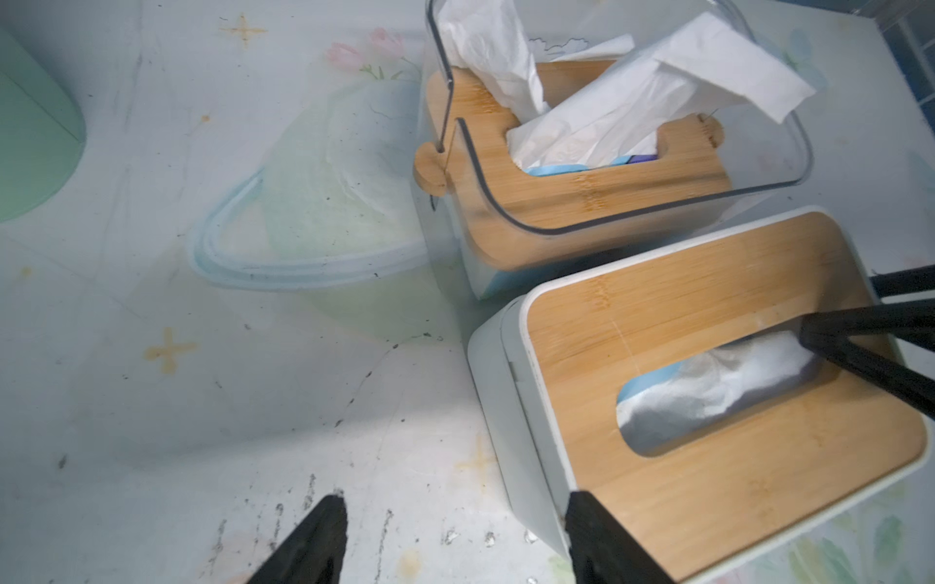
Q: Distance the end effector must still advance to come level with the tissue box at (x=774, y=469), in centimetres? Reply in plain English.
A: Projected onto the approach axis, the distance from the fingertips to the tissue box at (x=774, y=469) comes to 3.8 cm.
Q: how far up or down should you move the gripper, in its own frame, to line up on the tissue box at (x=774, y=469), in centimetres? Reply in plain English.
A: The gripper's vertical error to the tissue box at (x=774, y=469), expressed in its own frame, is 3.6 cm down.
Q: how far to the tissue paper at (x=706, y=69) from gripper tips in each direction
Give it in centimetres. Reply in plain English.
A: For the jaws to reach the tissue paper at (x=706, y=69), they need to travel 9.5 cm to the right, 10.9 cm up and 8.8 cm forward.
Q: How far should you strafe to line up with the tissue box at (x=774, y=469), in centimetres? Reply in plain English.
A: The left-right offset of the tissue box at (x=774, y=469) with respect to the end effector is 14.2 cm to the right.
